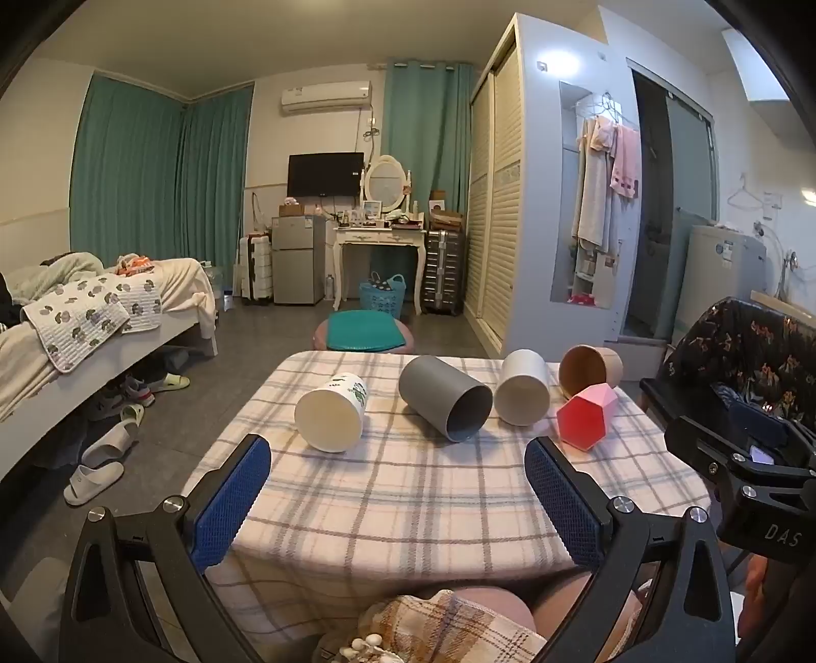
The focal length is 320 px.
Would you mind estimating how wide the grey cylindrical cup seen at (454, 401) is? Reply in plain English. Looks like 66 mm.
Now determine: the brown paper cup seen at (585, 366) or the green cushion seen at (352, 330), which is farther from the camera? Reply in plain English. The green cushion is further.
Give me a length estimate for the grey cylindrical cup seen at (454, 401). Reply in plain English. I'd put the grey cylindrical cup seen at (454, 401) at 117 mm.
